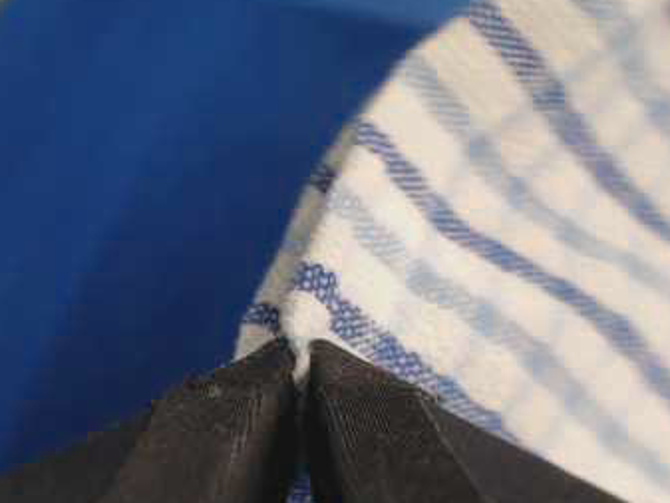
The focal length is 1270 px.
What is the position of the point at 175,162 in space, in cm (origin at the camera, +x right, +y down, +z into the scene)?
(-3.9, -2.2, 31.0)

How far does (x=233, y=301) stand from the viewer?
11.35 inches

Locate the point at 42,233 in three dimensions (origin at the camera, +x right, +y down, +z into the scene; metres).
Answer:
(-0.071, -0.004, 0.307)

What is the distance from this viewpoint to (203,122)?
12.37 inches

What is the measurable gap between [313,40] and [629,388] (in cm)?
12.8

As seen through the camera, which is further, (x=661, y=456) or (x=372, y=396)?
(x=661, y=456)

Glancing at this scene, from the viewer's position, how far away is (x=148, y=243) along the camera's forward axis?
30.0cm

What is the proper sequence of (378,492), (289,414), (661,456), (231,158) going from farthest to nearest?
(231,158) > (661,456) > (289,414) > (378,492)

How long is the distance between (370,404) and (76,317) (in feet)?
0.58

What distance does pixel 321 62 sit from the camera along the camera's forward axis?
316 millimetres

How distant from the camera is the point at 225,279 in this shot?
0.956ft

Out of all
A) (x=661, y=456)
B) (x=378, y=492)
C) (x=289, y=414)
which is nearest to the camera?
(x=378, y=492)

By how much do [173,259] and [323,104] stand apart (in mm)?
53

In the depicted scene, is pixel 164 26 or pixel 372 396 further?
pixel 164 26

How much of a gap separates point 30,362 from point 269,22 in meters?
0.10

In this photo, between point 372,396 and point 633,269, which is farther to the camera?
point 633,269

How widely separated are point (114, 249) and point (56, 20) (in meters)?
0.07

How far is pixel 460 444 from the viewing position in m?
0.12

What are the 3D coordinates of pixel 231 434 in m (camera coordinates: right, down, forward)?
(-0.010, 0.017, 0.118)

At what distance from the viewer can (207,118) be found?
31.4 centimetres

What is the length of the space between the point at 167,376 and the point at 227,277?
0.03m

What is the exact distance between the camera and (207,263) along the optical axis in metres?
0.29

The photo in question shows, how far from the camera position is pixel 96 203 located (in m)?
0.31
